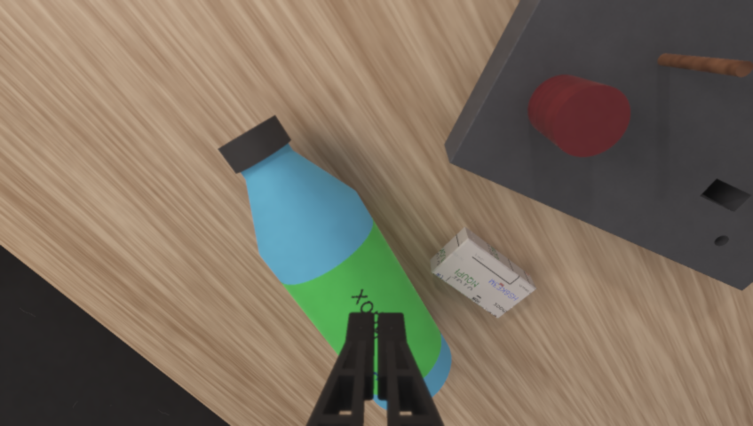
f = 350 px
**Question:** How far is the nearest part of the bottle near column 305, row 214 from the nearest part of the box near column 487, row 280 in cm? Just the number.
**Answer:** 1.3

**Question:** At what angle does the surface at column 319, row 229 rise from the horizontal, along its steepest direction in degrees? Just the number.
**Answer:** 40

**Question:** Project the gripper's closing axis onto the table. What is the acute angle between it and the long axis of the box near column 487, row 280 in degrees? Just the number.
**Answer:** 37

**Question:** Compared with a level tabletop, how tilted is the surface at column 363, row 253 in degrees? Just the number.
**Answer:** 55

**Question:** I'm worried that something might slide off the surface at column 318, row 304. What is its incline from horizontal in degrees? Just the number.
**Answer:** 12

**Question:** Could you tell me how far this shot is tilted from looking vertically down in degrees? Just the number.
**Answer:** 28

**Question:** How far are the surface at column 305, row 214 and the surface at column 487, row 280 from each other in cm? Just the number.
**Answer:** 11.4

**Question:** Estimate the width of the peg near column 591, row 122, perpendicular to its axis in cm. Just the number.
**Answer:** 2.4

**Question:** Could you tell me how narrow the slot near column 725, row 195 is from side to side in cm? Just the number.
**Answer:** 0.9

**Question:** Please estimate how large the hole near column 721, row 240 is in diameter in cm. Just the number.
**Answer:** 0.6

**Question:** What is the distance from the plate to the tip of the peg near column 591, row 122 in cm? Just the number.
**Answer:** 3.0

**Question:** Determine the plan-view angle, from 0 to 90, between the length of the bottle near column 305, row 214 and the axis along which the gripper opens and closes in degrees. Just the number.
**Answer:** 61

